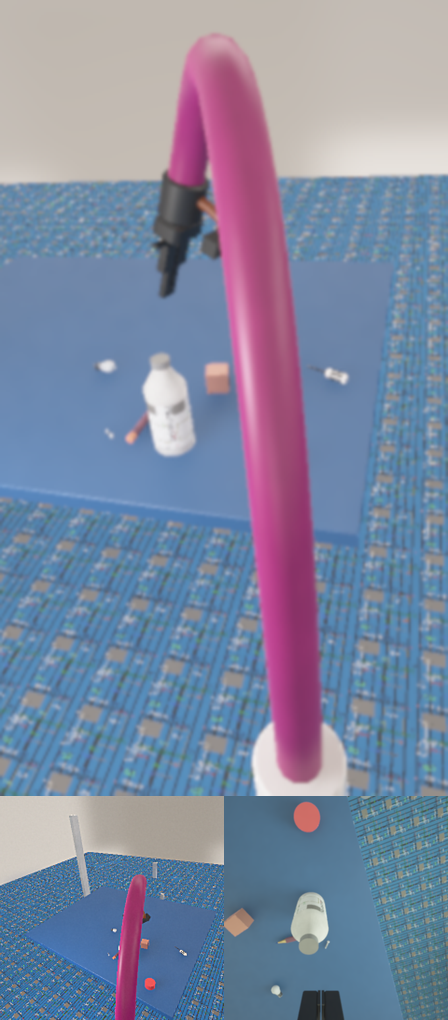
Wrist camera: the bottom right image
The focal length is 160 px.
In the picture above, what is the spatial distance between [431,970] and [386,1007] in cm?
141.9

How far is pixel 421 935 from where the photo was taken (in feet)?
4.997

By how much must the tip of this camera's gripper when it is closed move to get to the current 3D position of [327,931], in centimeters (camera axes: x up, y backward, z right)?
(1.8, -18.0, -0.7)

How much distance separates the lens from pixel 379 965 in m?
0.498

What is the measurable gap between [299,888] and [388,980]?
405mm

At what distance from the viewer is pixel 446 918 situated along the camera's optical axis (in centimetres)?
148.4

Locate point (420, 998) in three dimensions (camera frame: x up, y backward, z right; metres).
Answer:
(-1.018, -1.875, 0.943)

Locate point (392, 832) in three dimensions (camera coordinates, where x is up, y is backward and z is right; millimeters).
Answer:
(525, -1141, 385)

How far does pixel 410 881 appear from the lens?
1.301 m

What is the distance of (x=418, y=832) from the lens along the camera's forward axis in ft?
3.819

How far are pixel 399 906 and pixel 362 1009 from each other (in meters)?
0.989

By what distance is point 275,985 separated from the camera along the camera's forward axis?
482 mm

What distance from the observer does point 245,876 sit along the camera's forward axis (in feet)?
1.142

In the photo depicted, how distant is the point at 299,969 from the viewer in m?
0.469

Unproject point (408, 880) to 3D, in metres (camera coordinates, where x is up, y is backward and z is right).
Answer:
(0.217, -1.296, 0.561)

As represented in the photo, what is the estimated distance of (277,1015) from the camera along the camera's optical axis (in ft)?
1.760

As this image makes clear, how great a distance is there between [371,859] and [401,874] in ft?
0.886

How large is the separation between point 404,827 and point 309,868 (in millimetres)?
1052

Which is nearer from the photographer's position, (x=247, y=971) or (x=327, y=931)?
(x=327, y=931)

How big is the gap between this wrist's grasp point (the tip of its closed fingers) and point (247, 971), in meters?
0.441

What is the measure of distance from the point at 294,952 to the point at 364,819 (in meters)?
1.011
